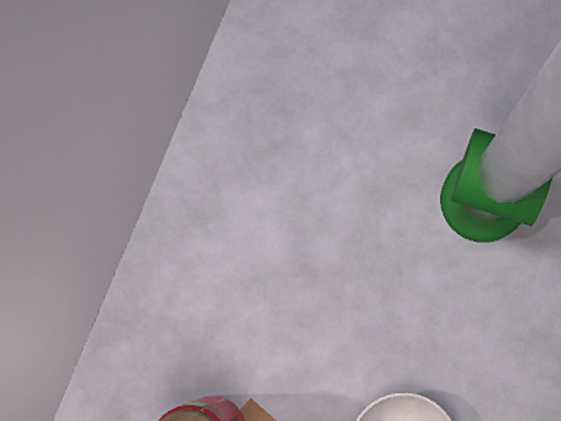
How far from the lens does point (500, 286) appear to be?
912 mm

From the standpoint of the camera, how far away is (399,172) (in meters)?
0.949

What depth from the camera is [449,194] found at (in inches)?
35.53

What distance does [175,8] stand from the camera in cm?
166.4

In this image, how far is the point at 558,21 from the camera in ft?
3.134

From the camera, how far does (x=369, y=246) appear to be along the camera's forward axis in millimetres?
939

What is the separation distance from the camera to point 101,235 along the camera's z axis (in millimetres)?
1606
